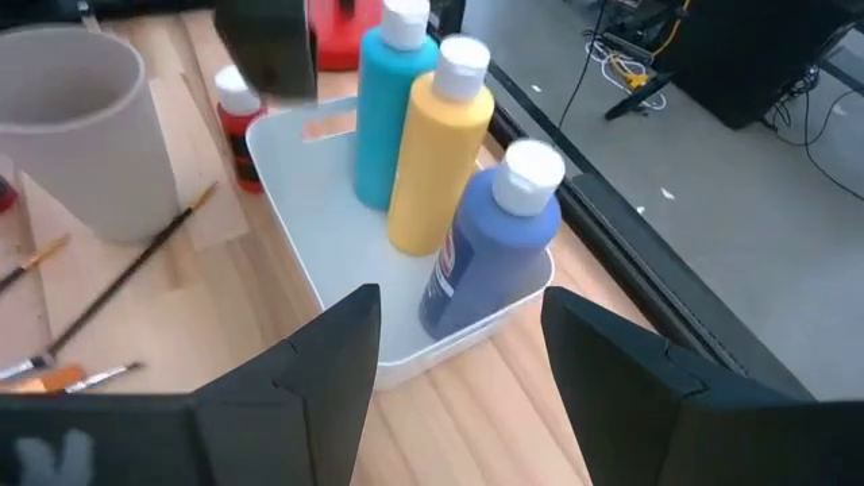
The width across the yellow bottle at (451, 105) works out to 5 centimetres.
